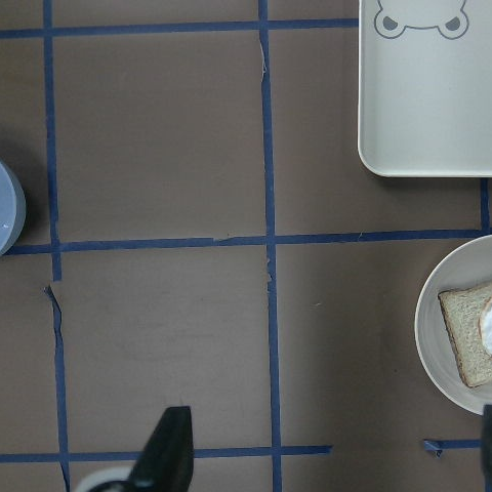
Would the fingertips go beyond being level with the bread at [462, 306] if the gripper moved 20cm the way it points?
No
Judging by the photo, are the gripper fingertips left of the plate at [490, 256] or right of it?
left
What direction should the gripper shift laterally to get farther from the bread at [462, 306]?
left
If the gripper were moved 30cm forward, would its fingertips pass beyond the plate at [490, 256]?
No
